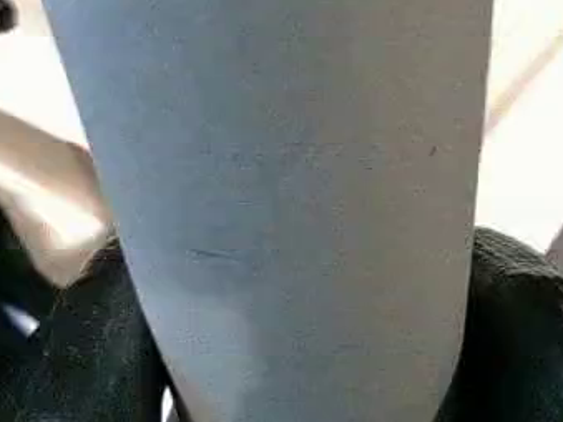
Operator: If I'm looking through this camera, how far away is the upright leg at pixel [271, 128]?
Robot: Approx. 5.5 cm
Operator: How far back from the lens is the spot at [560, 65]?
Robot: Approx. 26.4 cm
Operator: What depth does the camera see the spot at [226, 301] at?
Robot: Approx. 6.8 cm
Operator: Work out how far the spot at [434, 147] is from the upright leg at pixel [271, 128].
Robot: Approx. 1.6 cm
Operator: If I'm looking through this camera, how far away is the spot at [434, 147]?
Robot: Approx. 6.1 cm
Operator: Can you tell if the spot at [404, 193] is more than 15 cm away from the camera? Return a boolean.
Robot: False
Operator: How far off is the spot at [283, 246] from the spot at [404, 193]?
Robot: Approx. 1.2 cm
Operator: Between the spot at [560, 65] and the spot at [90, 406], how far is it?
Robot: Approx. 24.9 cm
